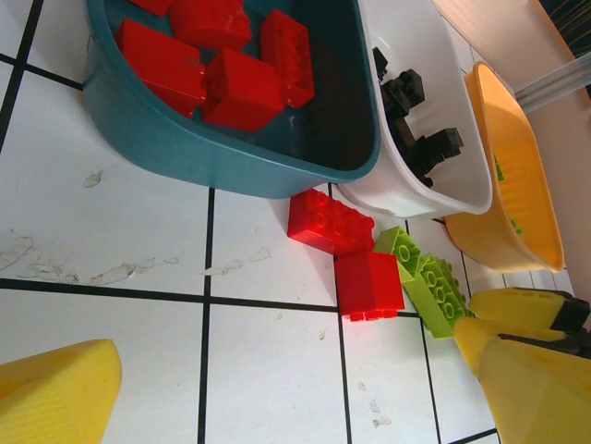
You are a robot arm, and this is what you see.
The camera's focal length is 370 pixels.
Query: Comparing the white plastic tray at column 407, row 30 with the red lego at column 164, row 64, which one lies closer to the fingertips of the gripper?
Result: The red lego.
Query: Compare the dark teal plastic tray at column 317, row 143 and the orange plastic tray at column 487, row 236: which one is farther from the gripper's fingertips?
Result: The orange plastic tray.
